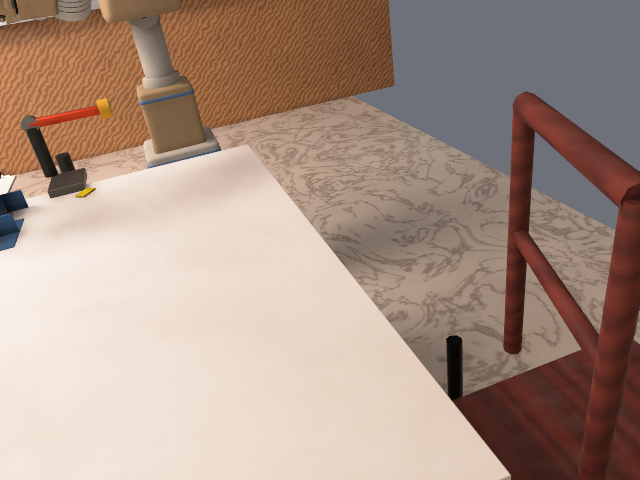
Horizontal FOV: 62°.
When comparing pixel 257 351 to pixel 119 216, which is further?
pixel 119 216

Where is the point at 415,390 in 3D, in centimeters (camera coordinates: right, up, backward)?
(11.6, -18.3, -64.5)

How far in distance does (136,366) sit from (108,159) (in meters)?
3.751

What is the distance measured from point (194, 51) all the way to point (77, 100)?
0.968 metres

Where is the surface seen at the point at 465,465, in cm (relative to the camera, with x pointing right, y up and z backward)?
(15.0, -23.3, -54.7)

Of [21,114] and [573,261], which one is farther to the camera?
[21,114]

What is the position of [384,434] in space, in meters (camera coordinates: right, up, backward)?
(0.072, -0.219, -0.595)

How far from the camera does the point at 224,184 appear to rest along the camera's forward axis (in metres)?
1.309

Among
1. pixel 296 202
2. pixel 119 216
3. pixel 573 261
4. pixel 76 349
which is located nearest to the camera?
pixel 76 349

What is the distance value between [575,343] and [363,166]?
1.842 m

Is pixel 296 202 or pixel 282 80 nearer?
pixel 296 202

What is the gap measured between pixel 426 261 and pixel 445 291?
0.232 m

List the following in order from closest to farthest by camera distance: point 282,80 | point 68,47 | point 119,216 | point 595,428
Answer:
point 595,428 → point 119,216 → point 68,47 → point 282,80

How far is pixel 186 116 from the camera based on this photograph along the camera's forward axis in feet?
5.954

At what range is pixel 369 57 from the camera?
4670mm

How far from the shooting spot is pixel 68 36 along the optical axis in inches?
151.41

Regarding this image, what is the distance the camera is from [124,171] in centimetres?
384.3

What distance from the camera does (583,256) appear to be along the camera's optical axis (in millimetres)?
2146

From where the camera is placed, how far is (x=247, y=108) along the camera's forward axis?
4.504 m

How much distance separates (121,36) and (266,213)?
346.5 centimetres

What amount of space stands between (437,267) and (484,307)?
12.61 inches

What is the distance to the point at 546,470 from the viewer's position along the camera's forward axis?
81.2cm

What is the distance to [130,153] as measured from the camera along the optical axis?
4.199m
